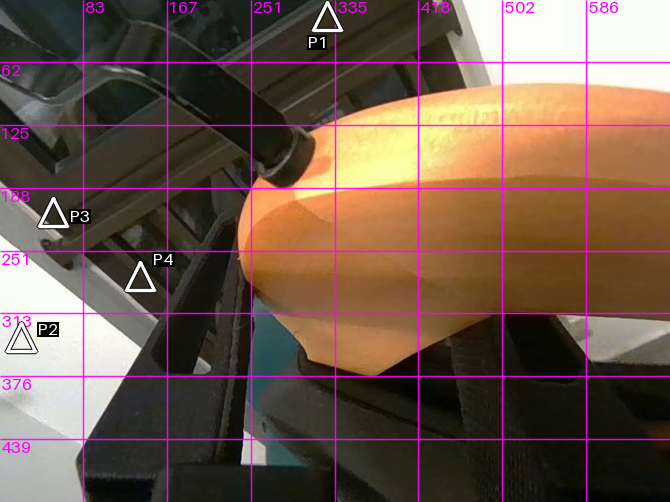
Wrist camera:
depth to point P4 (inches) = 40.0
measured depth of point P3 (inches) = 37.3
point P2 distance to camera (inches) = 39.4
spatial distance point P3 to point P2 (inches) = 10.4
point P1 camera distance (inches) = 32.3
